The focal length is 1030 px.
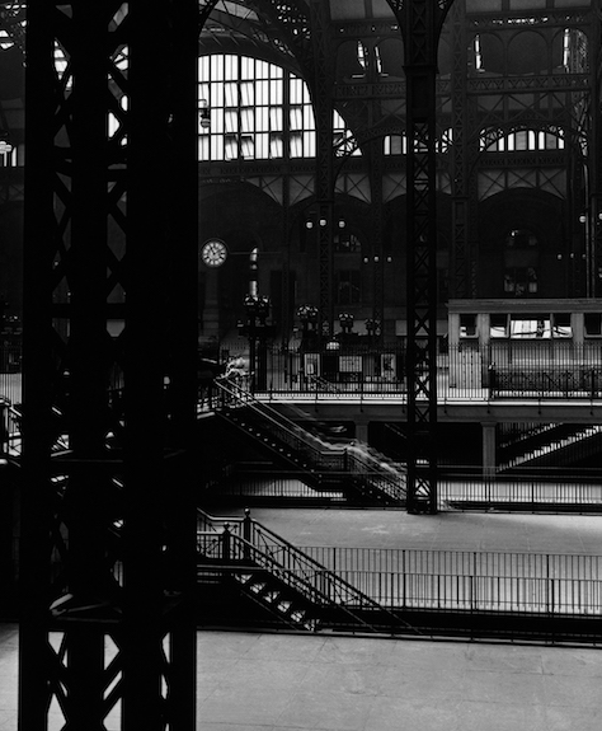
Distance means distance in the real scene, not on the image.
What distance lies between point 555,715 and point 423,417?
1370 cm

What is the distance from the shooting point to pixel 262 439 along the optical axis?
29.7 m

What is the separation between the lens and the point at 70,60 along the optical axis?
17.4ft

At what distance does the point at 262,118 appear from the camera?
2371 inches

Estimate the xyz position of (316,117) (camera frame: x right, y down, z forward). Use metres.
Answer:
(0.71, -11.15, 45.53)

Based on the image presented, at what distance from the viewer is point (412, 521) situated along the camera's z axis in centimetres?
2465

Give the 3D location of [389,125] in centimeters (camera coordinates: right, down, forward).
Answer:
(457, -1243, 5234)

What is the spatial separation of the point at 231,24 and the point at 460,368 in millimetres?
26685

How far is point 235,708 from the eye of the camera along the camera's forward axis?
42.8 feet

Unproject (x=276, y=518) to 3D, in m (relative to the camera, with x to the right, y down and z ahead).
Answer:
(-0.59, 3.66, 25.59)

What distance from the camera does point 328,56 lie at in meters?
46.1

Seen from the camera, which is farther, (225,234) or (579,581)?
(225,234)

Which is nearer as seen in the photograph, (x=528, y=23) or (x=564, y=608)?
(x=564, y=608)

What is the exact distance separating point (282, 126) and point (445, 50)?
462 inches

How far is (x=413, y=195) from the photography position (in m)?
25.5

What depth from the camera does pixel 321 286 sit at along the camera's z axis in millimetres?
42383

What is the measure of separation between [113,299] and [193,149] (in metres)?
34.4

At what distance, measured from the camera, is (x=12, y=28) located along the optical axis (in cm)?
4741

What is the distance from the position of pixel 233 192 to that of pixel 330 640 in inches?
1878

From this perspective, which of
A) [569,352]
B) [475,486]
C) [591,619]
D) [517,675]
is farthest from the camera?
[569,352]

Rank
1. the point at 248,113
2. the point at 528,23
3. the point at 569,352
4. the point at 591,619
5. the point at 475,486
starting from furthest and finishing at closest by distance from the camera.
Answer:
the point at 248,113, the point at 528,23, the point at 569,352, the point at 475,486, the point at 591,619

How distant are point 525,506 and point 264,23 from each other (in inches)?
1264

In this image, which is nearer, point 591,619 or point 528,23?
point 591,619
